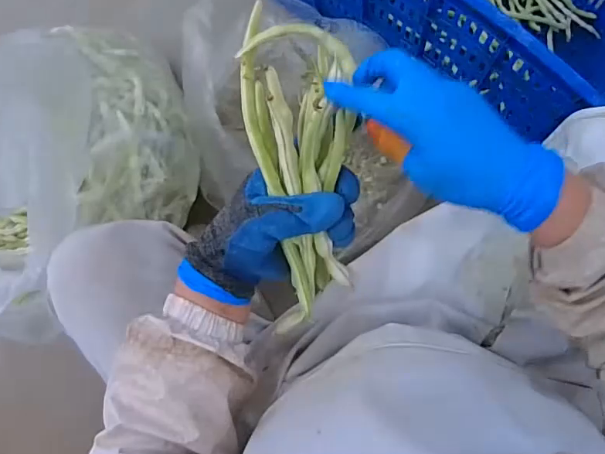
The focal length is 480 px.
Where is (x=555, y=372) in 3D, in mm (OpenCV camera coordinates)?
(230, 136, 378)

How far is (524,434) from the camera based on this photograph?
224 mm

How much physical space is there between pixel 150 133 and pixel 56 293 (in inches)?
12.00

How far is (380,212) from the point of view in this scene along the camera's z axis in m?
0.806

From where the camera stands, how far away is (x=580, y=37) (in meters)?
0.883

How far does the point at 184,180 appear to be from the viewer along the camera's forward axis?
0.713 metres

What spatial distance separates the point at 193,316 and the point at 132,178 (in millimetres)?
356

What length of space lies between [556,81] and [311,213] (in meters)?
0.362

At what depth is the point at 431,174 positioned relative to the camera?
0.302 m

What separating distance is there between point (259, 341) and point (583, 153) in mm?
371

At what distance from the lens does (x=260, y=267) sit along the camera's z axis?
14.36 inches

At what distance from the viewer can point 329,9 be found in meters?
0.804

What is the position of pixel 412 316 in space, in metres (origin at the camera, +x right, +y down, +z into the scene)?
(0.115, 0.094, 0.485)

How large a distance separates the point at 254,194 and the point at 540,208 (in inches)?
8.01

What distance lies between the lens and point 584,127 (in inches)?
16.07

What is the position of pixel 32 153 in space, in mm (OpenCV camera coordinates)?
(-263, -67, 408)

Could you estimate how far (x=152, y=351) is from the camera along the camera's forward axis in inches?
13.49
